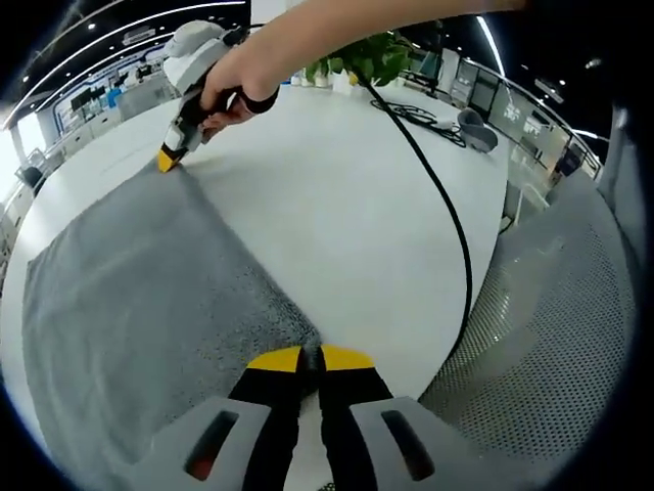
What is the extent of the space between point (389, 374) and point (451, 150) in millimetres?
477

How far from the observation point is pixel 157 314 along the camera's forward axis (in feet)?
0.394

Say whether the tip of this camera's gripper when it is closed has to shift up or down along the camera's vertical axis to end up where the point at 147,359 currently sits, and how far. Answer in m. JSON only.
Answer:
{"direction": "down", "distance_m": 0.025}

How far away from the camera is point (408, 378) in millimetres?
116

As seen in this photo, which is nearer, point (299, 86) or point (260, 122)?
point (260, 122)

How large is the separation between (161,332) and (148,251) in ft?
0.266

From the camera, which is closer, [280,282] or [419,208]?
[280,282]

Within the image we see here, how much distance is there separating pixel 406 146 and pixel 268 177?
0.875 ft

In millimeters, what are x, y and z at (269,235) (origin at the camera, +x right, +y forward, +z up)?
(-42, 181, 11)

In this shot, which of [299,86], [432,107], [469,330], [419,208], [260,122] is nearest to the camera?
[469,330]

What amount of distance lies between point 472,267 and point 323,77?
794 millimetres

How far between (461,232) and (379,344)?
0.169 meters

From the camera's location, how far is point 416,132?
417 mm

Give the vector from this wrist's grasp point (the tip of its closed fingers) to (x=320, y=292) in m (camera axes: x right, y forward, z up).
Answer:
(0.004, 0.029, 0.020)

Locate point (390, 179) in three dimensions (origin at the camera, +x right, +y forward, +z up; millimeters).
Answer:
(94, 259, 90)

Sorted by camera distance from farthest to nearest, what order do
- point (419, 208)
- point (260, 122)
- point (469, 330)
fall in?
point (260, 122) > point (419, 208) > point (469, 330)

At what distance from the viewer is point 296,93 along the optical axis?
559mm

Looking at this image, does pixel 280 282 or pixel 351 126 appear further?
pixel 351 126

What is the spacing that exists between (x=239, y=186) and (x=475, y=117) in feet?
2.390

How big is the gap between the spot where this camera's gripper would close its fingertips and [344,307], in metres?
0.033

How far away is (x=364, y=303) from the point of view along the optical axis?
0.150 metres

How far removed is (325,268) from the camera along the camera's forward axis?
166 mm

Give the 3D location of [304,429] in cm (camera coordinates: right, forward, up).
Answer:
(-0.8, 9.3, -10.5)

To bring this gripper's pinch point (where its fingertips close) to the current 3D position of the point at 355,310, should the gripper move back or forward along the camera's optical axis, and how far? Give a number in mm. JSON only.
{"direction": "forward", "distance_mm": 22}

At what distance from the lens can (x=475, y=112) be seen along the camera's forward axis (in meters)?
0.447

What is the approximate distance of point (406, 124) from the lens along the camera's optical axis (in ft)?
1.474

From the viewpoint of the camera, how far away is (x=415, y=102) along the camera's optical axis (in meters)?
0.732
